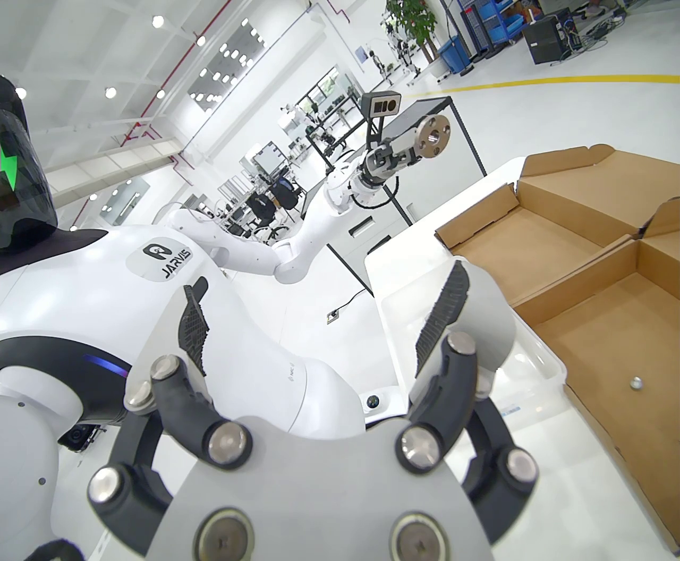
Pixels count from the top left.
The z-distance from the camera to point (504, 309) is 0.08 m.
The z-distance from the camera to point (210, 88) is 5.20 m.
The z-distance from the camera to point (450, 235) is 0.66 m.
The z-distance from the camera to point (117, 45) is 3.52 m.
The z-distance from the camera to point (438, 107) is 0.86 m.
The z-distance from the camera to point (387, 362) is 1.56 m.
